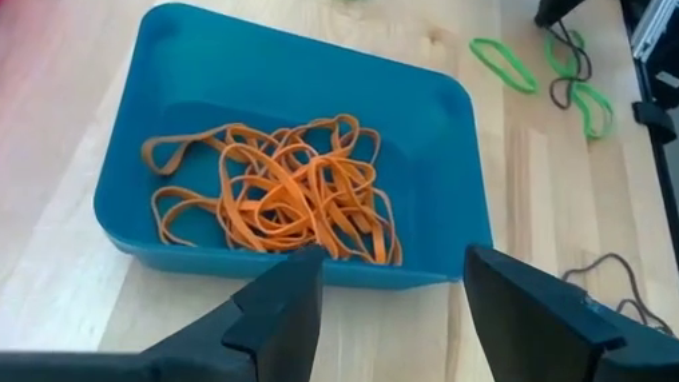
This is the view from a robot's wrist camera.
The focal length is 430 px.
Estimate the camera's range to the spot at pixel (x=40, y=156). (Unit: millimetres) The spot at pixel (x=40, y=156) sits about 230 millimetres away.
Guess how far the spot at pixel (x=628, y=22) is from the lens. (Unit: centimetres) I'd estimate 51.4 centimetres.
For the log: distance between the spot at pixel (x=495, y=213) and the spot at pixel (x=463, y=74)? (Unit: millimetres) Close to 128 millimetres.
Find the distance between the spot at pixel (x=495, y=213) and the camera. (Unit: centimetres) It's about 32.0 centimetres away.
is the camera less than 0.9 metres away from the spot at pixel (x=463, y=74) yes
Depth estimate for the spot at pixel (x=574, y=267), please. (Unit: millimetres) Around 325 millimetres.
